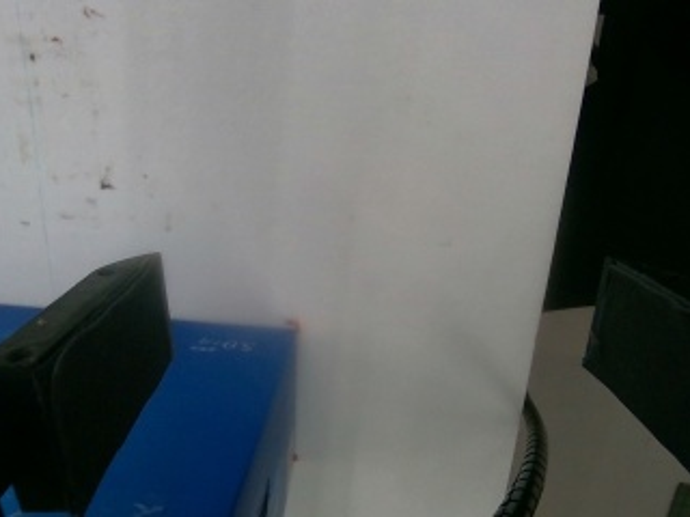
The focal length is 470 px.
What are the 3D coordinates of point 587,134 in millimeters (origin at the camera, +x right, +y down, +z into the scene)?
(184, -94, 360)

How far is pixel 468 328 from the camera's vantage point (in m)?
0.277

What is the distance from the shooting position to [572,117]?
0.803 ft

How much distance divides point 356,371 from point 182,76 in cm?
19.5

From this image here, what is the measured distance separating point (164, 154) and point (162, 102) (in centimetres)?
2.7

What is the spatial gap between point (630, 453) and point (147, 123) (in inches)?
49.02

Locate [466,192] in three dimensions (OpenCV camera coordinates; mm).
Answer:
(66, -36, 256)

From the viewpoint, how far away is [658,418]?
82 millimetres

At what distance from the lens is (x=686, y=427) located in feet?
0.251

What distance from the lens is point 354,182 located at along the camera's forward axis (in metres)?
0.257

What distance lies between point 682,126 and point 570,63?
175 millimetres

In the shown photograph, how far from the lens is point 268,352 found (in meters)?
0.252

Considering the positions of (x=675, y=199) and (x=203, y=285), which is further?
(x=675, y=199)

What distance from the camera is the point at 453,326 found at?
0.908 feet

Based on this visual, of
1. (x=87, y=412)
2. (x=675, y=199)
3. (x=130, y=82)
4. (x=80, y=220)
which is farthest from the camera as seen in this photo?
(x=675, y=199)

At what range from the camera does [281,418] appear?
9.30 inches

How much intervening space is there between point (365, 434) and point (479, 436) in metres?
0.072

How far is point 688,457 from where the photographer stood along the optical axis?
0.249ft

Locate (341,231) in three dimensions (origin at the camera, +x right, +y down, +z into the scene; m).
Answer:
(-0.002, -0.015, 0.264)

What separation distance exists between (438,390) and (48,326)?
252mm

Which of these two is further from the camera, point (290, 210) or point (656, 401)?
point (290, 210)

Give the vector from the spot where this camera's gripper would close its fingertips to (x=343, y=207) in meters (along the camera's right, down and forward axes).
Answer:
(-0.007, -0.036, 0.147)

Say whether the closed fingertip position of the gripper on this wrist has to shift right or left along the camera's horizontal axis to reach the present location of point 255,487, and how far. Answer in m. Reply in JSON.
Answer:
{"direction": "left", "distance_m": 0.041}

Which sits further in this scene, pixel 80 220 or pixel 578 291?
pixel 578 291

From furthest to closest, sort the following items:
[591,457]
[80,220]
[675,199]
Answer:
[591,457] > [675,199] > [80,220]

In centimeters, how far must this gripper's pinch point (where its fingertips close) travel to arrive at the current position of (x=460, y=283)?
16.7

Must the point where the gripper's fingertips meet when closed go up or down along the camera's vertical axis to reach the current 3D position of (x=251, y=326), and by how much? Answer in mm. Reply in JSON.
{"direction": "down", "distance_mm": 33}
